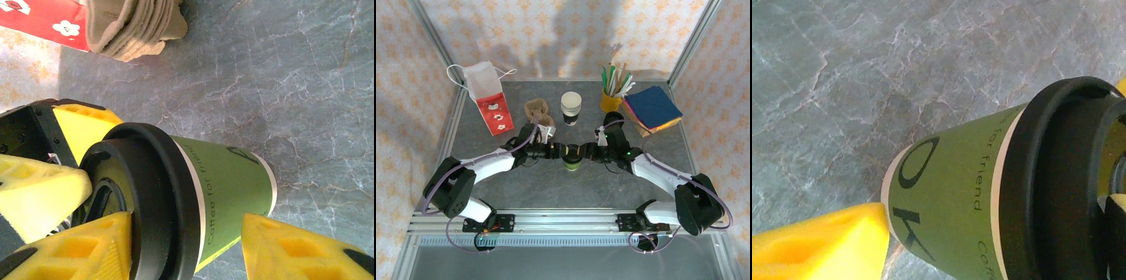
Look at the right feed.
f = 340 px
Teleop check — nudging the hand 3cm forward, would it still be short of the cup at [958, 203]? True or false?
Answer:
False
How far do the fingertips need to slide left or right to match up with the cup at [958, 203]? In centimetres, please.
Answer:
Left: 1.1cm
